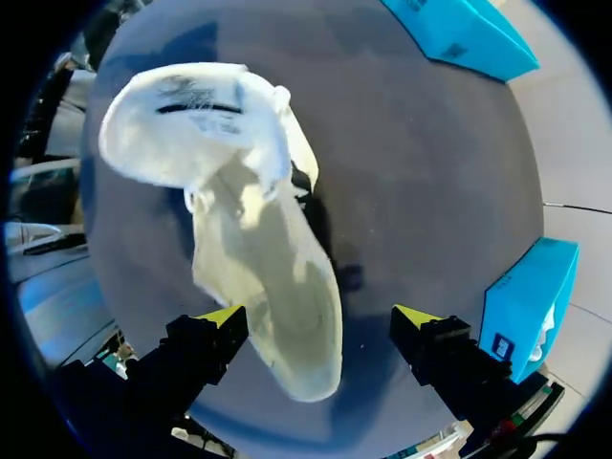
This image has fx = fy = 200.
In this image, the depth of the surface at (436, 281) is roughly 0.239 m.
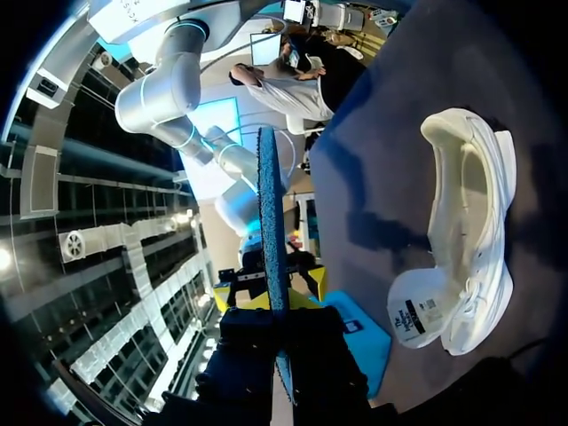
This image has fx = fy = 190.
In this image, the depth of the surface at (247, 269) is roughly 0.255 m.
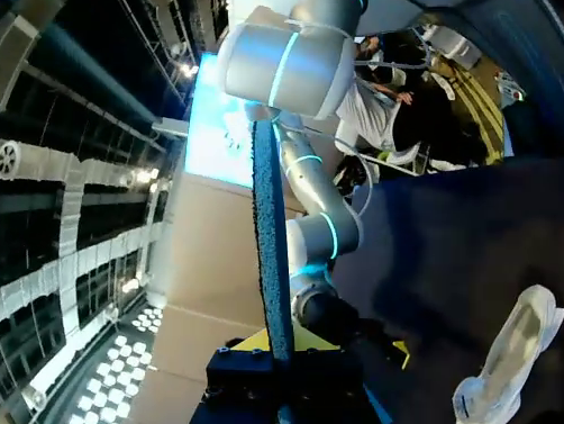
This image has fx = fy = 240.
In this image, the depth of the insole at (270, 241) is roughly 0.073 m.
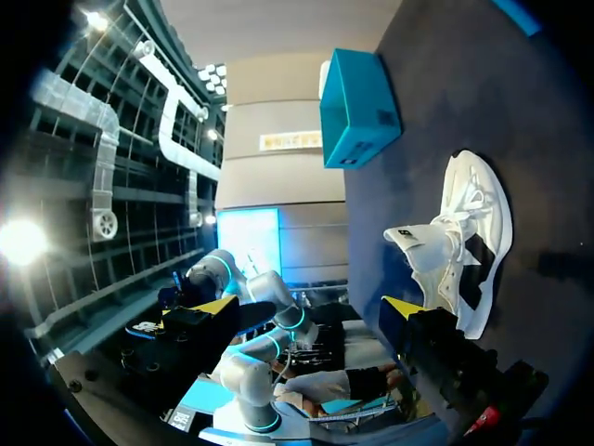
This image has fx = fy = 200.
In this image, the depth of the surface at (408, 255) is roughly 0.174 m.
